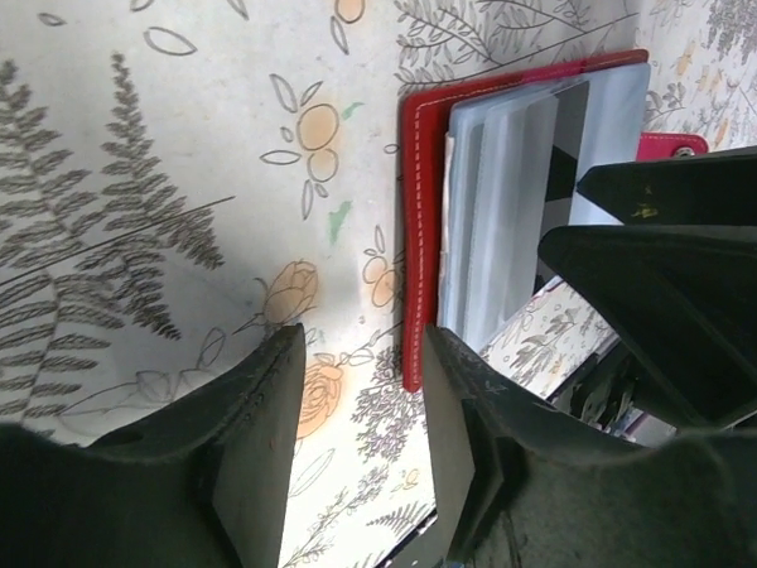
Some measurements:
Q: In the left-right direction, how far is the card holder at x=418, y=215 from the fingers (cm)?
A: 1.7 to the right
Q: Distance the end effector must still advance to draw level with the card holder at x=418, y=215 (cm)? Number only.
A: 3.8
